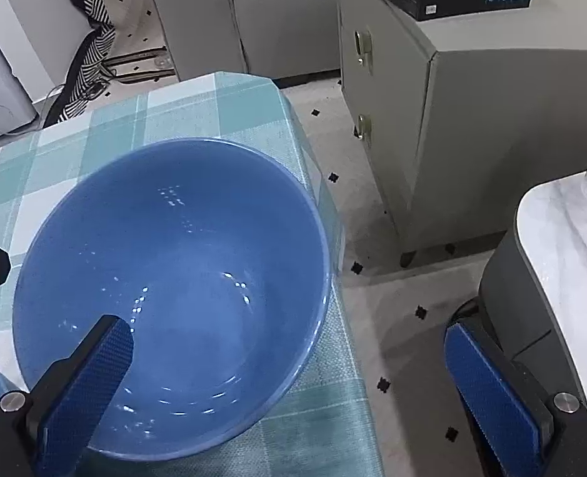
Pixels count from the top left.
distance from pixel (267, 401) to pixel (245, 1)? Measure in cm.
88.9 cm
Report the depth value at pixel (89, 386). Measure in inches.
3.2 in
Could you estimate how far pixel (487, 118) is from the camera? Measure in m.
0.367 m
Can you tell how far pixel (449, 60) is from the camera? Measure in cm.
30.2 cm
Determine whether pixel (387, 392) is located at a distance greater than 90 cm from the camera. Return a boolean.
false
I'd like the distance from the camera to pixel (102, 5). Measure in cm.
130.2 cm
